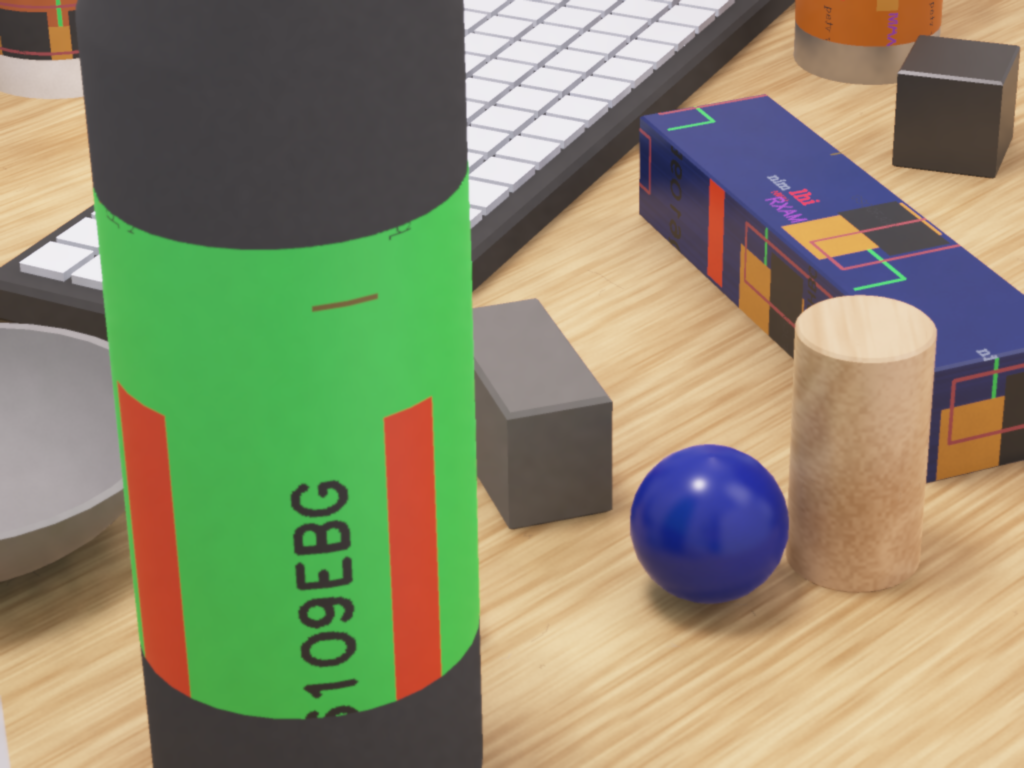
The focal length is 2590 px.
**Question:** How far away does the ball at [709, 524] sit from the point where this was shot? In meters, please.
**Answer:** That's 0.627 m.

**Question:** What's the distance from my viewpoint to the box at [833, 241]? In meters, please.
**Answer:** 0.750 m.

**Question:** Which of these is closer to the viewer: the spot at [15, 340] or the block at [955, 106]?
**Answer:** The closer one is the spot at [15, 340].

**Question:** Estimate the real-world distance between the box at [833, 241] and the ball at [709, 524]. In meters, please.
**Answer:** ~0.151 m

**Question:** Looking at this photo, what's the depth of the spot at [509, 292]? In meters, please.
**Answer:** It's 0.803 m away.

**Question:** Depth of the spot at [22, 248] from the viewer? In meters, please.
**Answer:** Around 0.835 m.

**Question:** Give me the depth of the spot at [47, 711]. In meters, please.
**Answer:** I'd estimate 0.616 m.

